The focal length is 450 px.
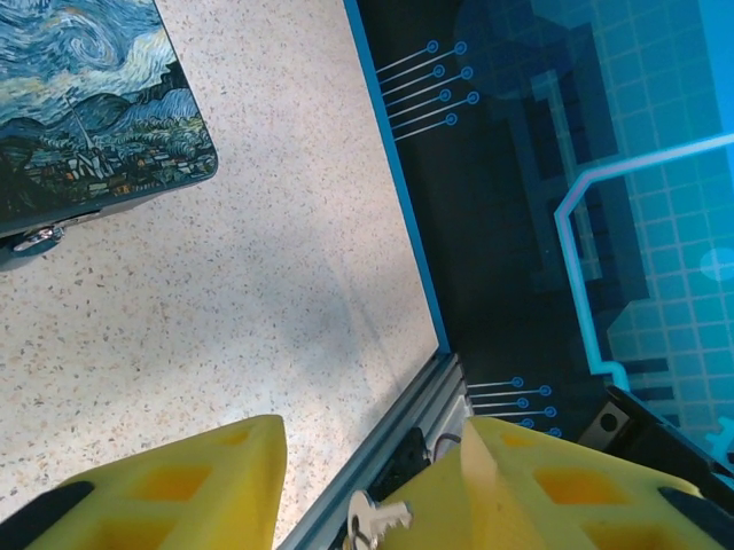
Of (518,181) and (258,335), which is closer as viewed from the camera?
(258,335)

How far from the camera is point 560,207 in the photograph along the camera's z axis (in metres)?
0.64

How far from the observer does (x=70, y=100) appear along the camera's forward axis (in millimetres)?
186

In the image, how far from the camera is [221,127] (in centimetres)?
37.0

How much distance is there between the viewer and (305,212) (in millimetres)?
451

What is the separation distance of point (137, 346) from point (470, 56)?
23.52 inches

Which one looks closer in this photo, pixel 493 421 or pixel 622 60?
pixel 493 421

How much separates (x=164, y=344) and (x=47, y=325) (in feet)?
0.23

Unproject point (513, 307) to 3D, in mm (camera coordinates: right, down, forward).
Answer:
(228, 52, 697)

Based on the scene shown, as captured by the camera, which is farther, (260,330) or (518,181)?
(518,181)

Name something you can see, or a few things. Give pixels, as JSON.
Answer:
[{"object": "padlock", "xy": [40, 237]}]

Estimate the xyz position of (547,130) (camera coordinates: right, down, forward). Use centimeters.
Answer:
(25.3, -20.3, 62.3)

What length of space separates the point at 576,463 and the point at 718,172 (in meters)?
0.65

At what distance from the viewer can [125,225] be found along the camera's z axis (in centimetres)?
27.8

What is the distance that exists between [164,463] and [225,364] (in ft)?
0.88

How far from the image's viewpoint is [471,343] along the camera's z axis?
2.419 feet

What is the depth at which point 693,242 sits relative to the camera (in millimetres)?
576

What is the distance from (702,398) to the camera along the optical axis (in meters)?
0.61
